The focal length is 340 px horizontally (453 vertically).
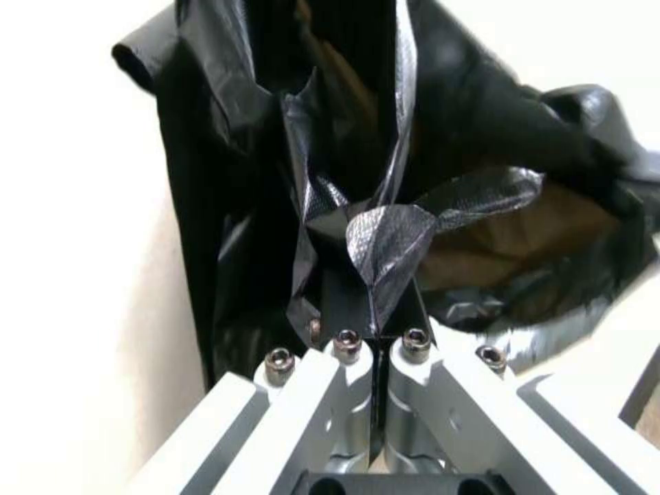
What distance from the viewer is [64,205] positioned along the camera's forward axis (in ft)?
0.710

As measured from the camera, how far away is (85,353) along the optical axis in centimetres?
22.5

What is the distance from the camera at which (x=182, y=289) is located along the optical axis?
9.86 inches

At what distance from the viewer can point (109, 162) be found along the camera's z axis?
0.227m

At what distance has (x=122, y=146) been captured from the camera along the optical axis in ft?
0.757

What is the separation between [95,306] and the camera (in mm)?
226

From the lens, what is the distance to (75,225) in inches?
8.65

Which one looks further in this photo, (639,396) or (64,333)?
(639,396)

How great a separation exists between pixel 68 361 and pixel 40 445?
0.041m

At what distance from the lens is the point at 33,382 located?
0.212 metres

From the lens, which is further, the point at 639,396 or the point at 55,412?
the point at 639,396

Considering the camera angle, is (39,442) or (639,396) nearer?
(39,442)

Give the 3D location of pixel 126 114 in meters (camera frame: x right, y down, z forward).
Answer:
(-0.142, -0.072, 0.232)

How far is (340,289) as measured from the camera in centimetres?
9.1

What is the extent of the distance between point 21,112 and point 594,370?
779 mm

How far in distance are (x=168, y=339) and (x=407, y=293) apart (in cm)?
21.5

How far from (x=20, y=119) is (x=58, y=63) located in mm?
35

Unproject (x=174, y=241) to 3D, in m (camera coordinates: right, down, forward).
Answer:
(-0.115, -0.006, 0.247)

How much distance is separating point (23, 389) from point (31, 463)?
0.119 ft

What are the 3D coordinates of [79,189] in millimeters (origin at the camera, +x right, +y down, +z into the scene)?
(-166, -31, 220)

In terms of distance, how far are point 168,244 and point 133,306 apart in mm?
40
